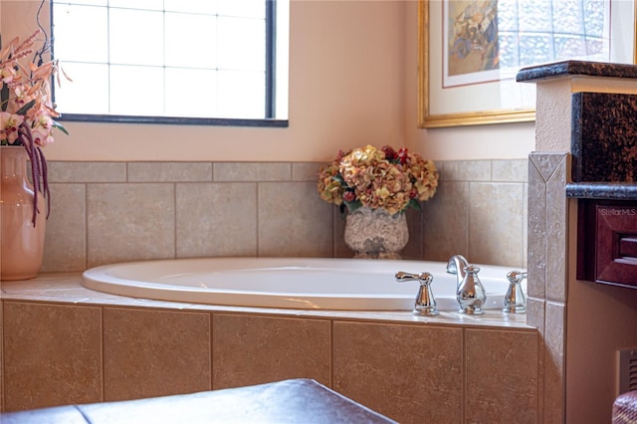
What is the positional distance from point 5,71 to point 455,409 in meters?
1.85

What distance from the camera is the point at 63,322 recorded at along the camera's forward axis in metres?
2.60

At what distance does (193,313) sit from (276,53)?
169 cm

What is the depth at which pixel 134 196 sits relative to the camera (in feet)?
11.4

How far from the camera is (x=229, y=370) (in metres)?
2.43

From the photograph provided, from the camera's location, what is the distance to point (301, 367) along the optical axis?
93.5 inches

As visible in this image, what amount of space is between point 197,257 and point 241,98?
73 cm

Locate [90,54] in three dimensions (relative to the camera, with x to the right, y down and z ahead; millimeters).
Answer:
(-918, -634, 3549)

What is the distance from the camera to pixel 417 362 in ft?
7.49

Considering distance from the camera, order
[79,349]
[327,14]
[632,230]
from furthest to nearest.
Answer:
[327,14], [79,349], [632,230]

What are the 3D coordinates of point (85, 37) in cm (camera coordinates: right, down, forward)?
(-93, -70, 353)

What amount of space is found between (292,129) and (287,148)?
84 mm

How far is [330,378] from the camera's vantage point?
7.72 feet

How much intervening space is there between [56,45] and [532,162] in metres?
2.05

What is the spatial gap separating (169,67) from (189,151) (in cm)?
40

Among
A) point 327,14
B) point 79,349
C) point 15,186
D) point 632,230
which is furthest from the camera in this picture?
point 327,14

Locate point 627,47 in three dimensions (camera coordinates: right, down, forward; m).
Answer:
(0.98, -0.52, 2.80)

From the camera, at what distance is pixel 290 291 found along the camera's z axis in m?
3.45

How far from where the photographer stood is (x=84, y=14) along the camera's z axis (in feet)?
11.5

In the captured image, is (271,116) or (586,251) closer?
(586,251)

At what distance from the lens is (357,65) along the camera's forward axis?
3.88m

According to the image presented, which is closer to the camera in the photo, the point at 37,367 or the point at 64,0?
the point at 37,367

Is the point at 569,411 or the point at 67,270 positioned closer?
the point at 569,411
